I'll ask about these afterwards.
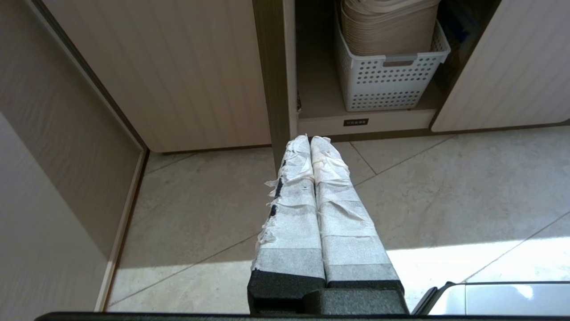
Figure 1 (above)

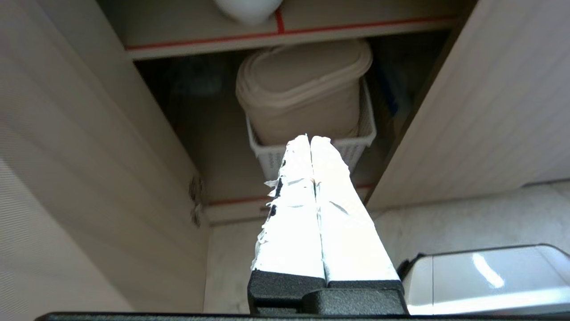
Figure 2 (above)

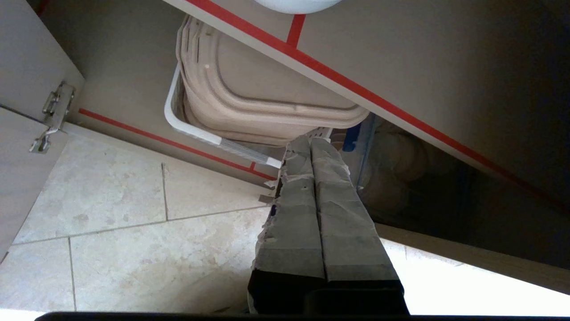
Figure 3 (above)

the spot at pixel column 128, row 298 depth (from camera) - 61.9 centimeters
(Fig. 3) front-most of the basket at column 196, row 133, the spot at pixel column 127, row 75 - the basket at column 196, row 133
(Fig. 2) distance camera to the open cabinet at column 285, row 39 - 41.9 centimeters
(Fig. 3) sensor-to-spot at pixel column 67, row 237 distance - 57.2 centimeters
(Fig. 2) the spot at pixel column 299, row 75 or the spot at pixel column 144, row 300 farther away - the spot at pixel column 299, row 75
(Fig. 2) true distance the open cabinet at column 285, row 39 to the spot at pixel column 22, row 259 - 38.1 centimeters
